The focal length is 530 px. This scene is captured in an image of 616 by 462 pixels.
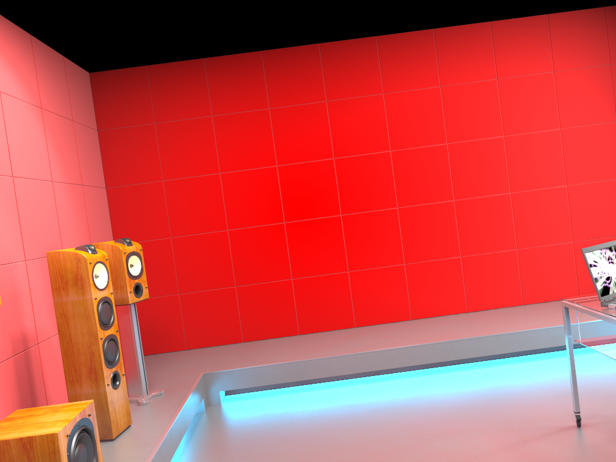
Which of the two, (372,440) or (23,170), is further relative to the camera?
(23,170)

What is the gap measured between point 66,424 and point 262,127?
10.0 feet

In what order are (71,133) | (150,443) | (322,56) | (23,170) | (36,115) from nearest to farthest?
(150,443)
(23,170)
(36,115)
(71,133)
(322,56)

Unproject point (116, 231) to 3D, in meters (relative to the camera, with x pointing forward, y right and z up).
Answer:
(4.65, -1.67, 0.00)

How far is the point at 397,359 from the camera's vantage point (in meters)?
3.91

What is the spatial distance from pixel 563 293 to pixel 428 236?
131cm

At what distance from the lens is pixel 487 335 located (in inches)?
154

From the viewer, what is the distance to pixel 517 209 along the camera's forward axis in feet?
15.4

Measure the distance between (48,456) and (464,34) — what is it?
4.33m

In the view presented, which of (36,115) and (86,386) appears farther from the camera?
(36,115)

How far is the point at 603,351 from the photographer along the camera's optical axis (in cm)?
255

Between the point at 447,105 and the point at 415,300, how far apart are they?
1726 mm

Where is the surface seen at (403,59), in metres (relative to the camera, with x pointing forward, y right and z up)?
(4.63, 0.83, 1.48)

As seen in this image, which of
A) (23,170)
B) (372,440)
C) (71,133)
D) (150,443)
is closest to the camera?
(150,443)

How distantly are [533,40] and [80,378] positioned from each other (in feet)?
14.4

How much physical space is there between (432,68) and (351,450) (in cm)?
323

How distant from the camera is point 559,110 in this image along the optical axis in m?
4.66

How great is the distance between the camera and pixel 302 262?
468 centimetres

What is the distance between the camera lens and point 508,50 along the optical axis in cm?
464

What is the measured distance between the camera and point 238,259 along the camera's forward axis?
4.67 meters

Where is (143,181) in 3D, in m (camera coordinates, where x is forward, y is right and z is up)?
(4.63, -1.43, 0.43)

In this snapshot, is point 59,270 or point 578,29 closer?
point 59,270

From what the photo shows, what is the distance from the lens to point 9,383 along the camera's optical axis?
2.83 meters
